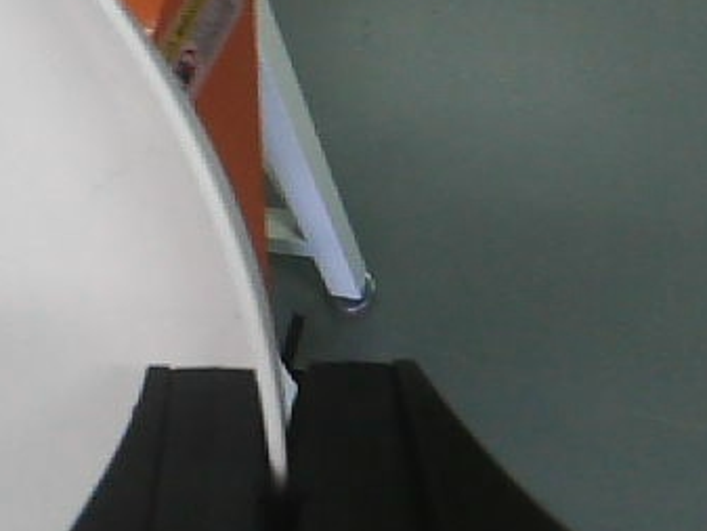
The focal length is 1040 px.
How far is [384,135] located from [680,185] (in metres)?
0.392

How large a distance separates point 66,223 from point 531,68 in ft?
4.505

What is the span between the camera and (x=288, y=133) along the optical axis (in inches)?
39.51

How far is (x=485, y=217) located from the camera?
1.379 metres

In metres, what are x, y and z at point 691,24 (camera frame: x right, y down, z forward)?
(0.460, -0.331, 1.432)

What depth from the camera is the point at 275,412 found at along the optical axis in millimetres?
110

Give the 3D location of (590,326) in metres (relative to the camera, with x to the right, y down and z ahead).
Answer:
(0.286, 0.072, 1.299)

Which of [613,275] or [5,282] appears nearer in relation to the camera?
[5,282]

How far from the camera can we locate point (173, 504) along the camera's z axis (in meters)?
0.094

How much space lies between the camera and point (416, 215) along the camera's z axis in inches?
54.86

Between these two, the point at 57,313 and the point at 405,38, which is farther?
the point at 405,38

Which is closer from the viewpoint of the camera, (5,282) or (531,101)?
(5,282)

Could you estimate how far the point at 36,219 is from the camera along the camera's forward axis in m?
0.141

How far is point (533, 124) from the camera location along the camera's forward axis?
4.661 feet

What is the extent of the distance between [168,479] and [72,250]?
2.03 inches

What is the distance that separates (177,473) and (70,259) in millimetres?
51

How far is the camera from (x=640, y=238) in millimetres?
1330

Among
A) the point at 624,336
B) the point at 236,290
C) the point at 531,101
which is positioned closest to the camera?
the point at 236,290

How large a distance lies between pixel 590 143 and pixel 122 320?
1316 mm

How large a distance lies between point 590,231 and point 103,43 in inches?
49.51

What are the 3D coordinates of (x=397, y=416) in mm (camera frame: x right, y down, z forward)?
(4, 15, 106)

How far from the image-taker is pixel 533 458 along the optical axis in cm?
128.7

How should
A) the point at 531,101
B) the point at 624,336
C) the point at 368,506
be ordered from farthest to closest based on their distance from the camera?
the point at 531,101
the point at 624,336
the point at 368,506
